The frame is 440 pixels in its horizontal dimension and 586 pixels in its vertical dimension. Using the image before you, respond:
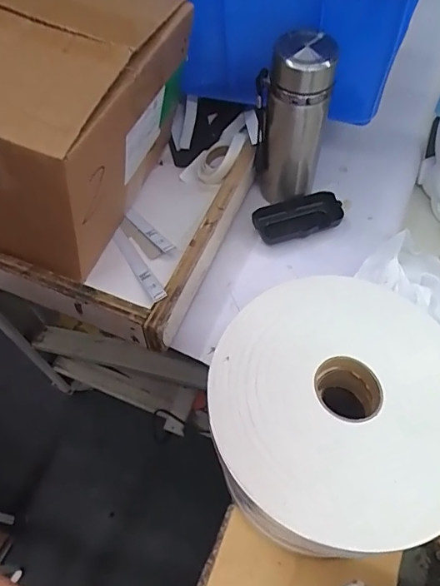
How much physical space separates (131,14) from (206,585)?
473 mm

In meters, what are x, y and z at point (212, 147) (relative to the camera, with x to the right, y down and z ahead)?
(-0.009, -0.186, 0.593)

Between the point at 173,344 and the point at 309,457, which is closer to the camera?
the point at 309,457

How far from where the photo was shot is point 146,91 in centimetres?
44.4

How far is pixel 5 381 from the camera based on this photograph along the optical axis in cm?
124.0

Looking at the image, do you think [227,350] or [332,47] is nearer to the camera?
[227,350]

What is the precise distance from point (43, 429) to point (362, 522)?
1.131 metres

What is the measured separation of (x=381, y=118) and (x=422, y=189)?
127 mm

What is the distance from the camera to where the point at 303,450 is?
0.870 feet

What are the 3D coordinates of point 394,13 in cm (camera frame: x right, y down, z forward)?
(16.9, -27.1, 45.0)

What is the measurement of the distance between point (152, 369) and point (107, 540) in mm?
632

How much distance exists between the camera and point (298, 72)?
1.516 ft

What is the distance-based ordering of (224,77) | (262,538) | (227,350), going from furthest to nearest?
(224,77), (262,538), (227,350)

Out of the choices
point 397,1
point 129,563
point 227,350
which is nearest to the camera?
point 227,350

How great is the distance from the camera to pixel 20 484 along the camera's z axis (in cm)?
115.9

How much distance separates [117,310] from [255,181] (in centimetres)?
26.8

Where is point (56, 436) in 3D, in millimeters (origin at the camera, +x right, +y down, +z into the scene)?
(-424, 372, 1201)

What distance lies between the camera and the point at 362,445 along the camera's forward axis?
0.264 m

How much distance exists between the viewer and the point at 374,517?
24.6 cm

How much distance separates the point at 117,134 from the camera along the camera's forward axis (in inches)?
15.97

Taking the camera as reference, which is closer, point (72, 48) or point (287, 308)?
point (287, 308)

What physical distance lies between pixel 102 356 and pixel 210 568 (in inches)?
20.60

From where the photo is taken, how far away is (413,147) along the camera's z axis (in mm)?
678
